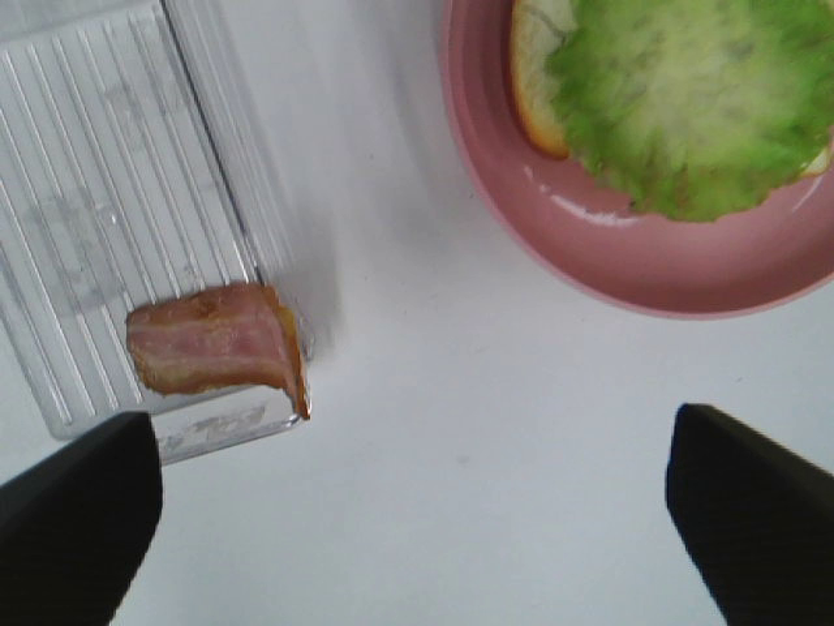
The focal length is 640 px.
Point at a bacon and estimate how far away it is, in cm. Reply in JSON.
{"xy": [215, 342], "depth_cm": 28.1}
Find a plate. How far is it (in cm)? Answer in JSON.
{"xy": [652, 279], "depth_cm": 28.1}
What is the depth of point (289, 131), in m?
0.277
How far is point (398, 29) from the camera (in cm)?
27.4
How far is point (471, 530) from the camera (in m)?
0.306
